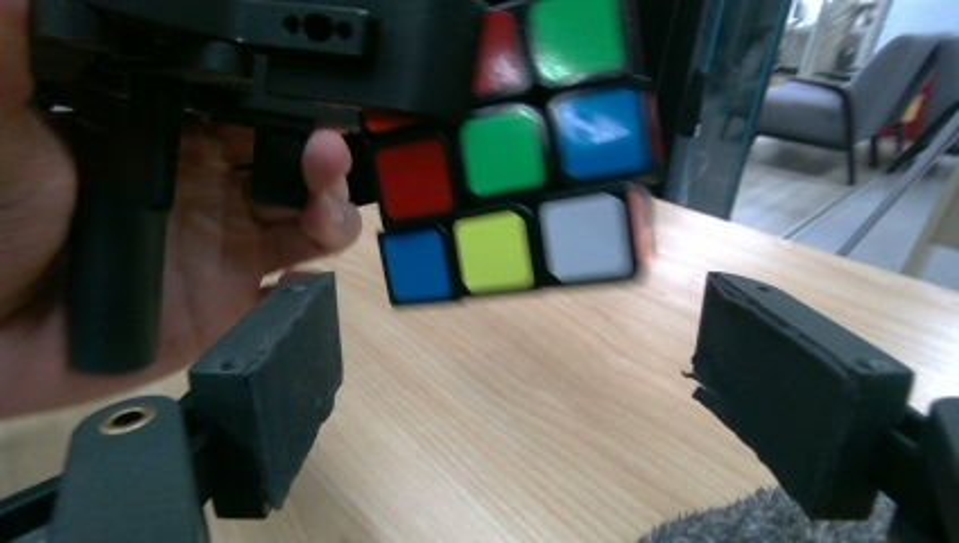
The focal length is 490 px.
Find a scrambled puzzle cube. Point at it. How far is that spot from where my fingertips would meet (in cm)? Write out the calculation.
Where the fingertips would meet: pixel (516, 299), depth ≈ 11.2 cm
Scrambled puzzle cube: pixel (505, 186), depth ≈ 7.6 cm
Ahead = object depth - fingertip depth = 7.6 - 11.2 = -3.6 cm
Right of the fingertips ≈ -0.5 cm
Down from the fingertips ≈ -2.0 cm
Straight-line distance = √(ahead² + right² + down²) = √((-3.6)² + (-0.5)² + (-2.0)²) = 4.1 cm
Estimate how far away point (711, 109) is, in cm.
161.8
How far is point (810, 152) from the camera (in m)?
3.161
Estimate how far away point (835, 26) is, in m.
3.283
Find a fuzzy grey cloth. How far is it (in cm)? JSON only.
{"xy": [763, 519], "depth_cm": 18.5}
